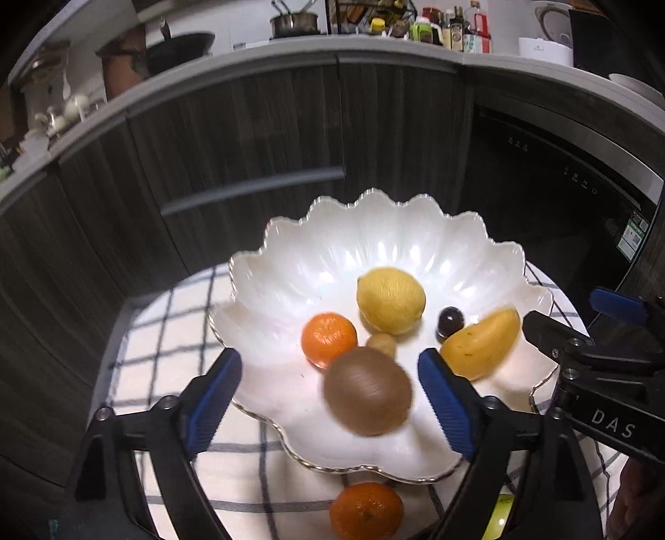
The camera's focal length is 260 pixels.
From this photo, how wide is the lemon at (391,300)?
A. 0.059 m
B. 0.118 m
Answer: A
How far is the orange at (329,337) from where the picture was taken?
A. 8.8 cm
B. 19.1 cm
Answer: B
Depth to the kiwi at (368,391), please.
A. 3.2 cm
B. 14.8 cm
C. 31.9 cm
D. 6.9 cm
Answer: B
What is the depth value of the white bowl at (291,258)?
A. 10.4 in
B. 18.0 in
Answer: A
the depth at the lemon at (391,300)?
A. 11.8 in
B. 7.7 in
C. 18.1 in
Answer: B
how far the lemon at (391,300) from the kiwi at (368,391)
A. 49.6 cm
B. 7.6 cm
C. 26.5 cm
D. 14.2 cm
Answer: B
